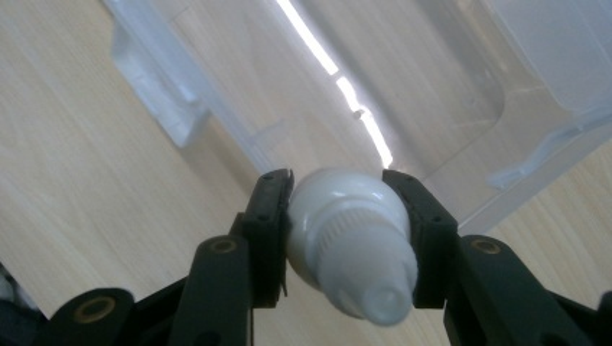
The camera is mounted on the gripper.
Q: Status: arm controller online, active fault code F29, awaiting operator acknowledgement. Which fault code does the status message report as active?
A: The active fault code is F29.
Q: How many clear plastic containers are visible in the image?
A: There is one clear plastic container.
Q: distance camera the point at (469, 242)
(in centimetres)
A: 7 centimetres
Q: depth of the white bottle @ (350, 241)
(in centimetres)
A: 6 centimetres
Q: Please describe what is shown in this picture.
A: A black two-fingered gripper holds a white bottle with a ribbed neck and a narrow tip above a light wood-grain surface, beside a clear plastic container.
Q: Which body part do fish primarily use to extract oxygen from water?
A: Their gills.
